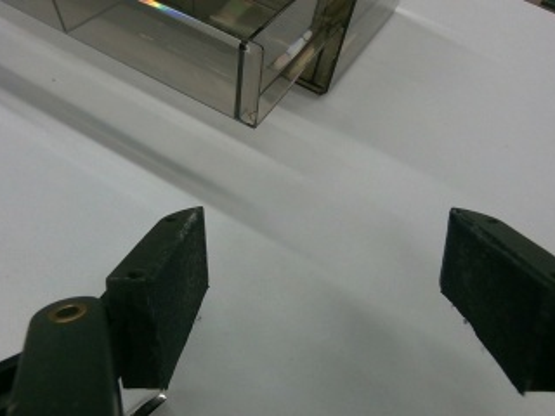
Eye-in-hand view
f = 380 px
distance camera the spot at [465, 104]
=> 21.2 cm.
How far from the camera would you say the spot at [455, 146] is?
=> 18.7 cm.
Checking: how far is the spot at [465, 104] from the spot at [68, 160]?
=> 20.3 cm.
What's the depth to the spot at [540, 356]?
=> 6.4 cm.
